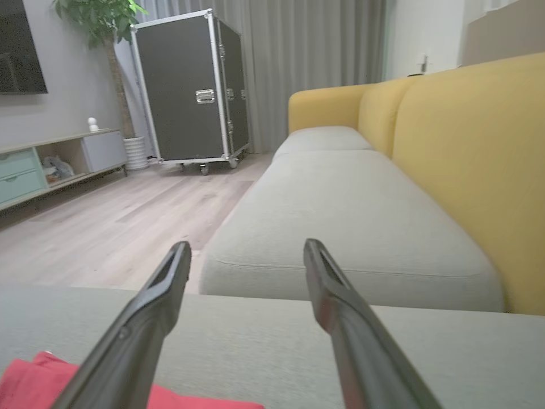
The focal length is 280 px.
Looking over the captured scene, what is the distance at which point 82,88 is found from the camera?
8.880 feet

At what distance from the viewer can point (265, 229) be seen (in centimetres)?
62.2

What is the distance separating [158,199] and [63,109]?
1454 mm

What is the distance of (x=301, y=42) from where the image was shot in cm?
318.7

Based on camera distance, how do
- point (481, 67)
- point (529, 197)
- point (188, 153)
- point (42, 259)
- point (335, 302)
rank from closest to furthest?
point (335, 302) < point (529, 197) < point (481, 67) < point (42, 259) < point (188, 153)

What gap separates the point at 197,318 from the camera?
1.122 feet

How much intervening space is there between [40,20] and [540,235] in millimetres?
3404

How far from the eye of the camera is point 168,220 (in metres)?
1.655

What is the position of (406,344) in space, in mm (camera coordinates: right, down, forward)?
(142, 149, 298)

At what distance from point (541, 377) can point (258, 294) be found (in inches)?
15.06

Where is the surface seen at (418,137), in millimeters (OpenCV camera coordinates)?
(517, -236, 1072)

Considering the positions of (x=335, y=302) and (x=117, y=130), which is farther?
(x=117, y=130)

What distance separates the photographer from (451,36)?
1536 millimetres

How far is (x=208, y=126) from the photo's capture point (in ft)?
8.154

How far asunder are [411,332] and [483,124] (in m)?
0.540

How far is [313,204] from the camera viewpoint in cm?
72.8

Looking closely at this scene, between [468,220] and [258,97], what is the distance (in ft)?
10.205

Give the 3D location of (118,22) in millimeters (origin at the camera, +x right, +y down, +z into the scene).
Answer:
(-1457, -1735, 2616)

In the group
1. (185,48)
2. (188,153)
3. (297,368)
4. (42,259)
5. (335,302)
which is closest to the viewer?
(335,302)

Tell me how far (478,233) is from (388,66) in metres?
2.787

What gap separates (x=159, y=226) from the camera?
1.561 metres

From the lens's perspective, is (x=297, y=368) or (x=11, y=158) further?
(x=11, y=158)

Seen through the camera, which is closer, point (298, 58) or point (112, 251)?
point (112, 251)
